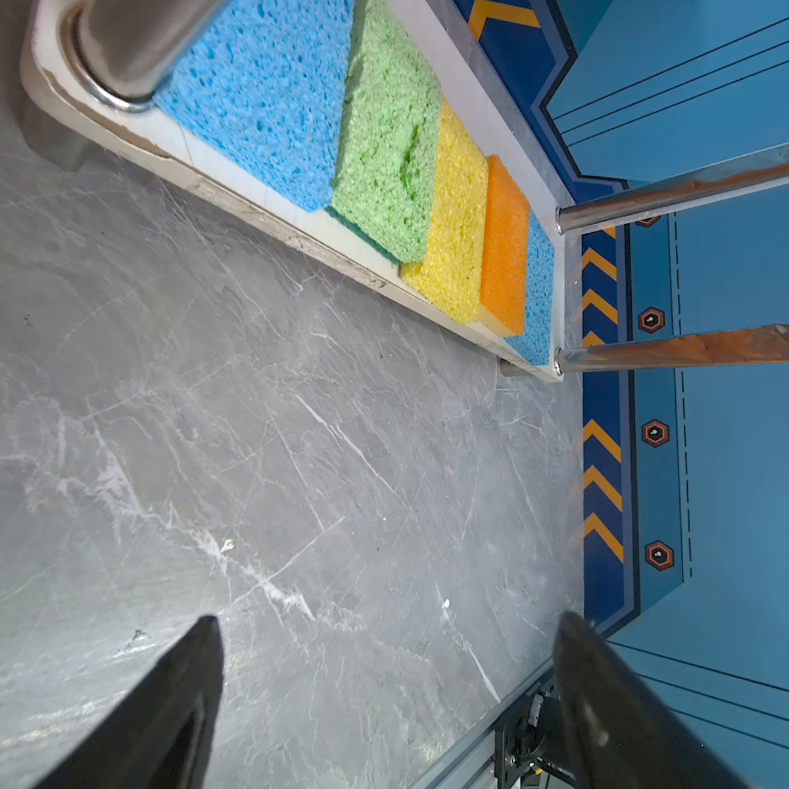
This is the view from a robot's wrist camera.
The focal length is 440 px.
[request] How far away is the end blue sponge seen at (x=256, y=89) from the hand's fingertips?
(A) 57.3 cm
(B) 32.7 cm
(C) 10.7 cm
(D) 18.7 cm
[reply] D
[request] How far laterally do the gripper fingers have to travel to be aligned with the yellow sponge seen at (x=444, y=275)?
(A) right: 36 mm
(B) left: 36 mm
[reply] A
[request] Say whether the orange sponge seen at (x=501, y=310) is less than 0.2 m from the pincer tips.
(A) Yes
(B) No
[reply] B
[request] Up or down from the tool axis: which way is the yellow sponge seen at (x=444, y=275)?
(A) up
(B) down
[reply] A
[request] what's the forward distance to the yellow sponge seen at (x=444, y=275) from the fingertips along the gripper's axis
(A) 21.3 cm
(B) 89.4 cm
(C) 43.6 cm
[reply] A
